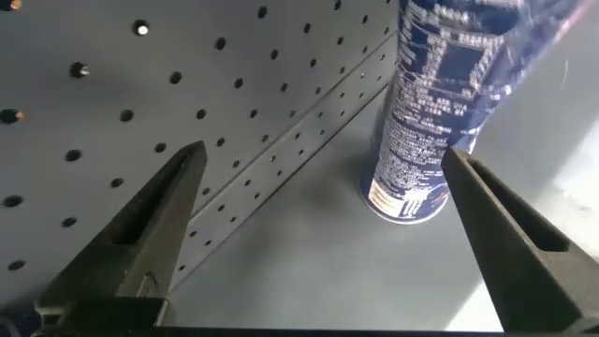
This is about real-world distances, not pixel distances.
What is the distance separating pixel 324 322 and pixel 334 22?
0.626ft

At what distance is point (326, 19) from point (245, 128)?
0.077 m

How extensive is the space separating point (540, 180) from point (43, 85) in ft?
0.971

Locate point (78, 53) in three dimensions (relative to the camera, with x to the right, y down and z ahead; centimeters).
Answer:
(-7.2, -3.8, 9.9)

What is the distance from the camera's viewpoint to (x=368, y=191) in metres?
0.218

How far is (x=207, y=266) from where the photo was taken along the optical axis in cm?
23.3

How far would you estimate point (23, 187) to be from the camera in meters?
0.112

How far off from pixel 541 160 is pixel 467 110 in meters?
0.165

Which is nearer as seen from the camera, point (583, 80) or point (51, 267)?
point (51, 267)

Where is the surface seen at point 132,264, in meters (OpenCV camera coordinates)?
(-0.039, 0.022, 0.071)

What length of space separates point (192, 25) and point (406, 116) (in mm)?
98

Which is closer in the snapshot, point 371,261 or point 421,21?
point 421,21

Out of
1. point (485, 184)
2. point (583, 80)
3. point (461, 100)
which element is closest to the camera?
point (485, 184)

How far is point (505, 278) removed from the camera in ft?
0.281

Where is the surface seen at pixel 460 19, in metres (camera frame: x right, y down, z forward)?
(0.049, -0.046, 0.092)

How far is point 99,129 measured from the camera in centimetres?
11.9

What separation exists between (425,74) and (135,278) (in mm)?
114

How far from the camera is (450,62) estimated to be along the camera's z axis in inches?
4.18

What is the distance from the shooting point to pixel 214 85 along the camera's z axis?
0.146 metres

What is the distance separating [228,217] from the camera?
224 millimetres

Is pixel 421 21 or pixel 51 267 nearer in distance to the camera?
pixel 421 21

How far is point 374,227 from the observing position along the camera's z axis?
9.12 inches

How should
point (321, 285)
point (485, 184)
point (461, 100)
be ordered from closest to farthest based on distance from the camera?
point (485, 184)
point (461, 100)
point (321, 285)
